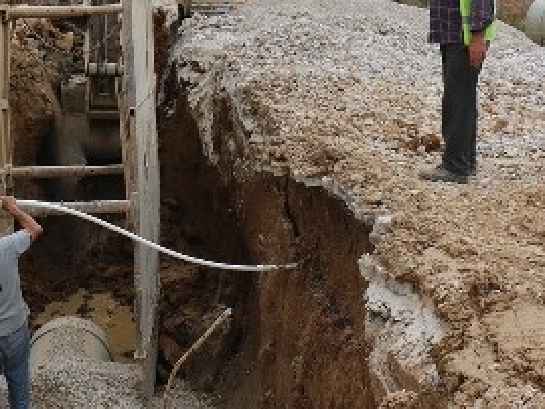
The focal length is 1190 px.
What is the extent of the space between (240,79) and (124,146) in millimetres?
1500

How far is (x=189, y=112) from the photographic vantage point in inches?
522

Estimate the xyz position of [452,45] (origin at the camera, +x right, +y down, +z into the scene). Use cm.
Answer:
(112, -100, 765)

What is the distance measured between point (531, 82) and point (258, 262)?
375cm

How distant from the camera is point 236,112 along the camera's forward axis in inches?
437

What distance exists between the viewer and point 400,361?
5.69 meters

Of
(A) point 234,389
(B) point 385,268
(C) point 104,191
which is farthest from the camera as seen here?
(C) point 104,191

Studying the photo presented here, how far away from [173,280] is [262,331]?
2714mm

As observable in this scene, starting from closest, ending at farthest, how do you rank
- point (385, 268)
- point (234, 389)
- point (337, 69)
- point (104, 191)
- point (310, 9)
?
point (385, 268)
point (234, 389)
point (337, 69)
point (104, 191)
point (310, 9)

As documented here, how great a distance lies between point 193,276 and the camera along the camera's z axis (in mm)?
12017

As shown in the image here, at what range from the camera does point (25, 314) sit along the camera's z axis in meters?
8.84

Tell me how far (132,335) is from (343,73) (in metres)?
3.36

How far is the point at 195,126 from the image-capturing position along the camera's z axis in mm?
13016

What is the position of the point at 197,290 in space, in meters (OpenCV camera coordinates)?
(-0.74, 0.84, 11.80)

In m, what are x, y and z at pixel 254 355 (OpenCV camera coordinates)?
(-0.15, 1.20, 9.70)

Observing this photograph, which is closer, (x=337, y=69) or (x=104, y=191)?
(x=337, y=69)

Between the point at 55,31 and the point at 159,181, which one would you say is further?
the point at 55,31

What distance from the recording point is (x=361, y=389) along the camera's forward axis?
6537 millimetres

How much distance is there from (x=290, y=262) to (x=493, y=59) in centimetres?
587

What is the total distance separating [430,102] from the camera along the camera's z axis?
1081 centimetres

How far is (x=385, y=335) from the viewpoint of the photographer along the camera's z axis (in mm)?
6065

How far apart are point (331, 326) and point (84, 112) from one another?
23.6 ft

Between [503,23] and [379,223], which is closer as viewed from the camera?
[379,223]
